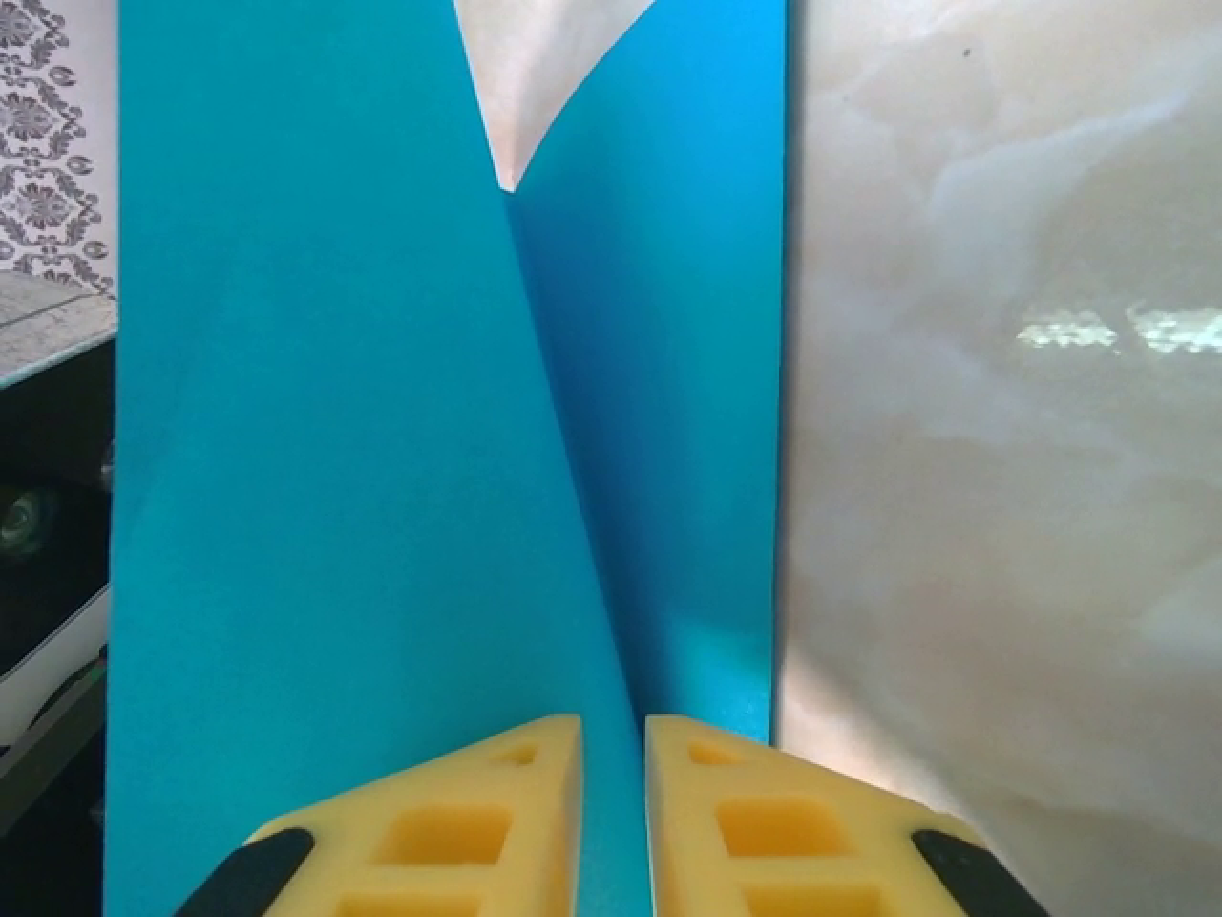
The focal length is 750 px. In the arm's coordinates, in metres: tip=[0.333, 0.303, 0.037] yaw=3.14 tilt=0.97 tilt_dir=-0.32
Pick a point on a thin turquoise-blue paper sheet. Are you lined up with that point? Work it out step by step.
Thin turquoise-blue paper sheet: pixel (358, 593)
Going straight down, the gripper lands at: (742, 698)
Error right in the picture ~ -0.015 m
Error up in the picture ~ 0.022 m
Picture right, in the arm's axes = (cos(yaw), sin(yaw)) = (cos(3.14), sin(3.14)) = (-1.000, 0.002)
Picture up, in the arm's axes = (-sin(yaw), cos(yaw)) = (-0.002, -1.000)
Move = error right * picture right + error up * picture up = -0.015 * (-1.000, 0.002) + 0.022 * (-0.002, -1.000) = (0.015, -0.022) m
Target = tip + move = (0.333, 0.303) + (0.015, -0.022) = (0.348, 0.281) m
Length of the move = sqrt(0.015**2 + (-0.022)**2) = 0.027 m
Lined up (within 0.02 m)? 0.027 >= 0.02, so no
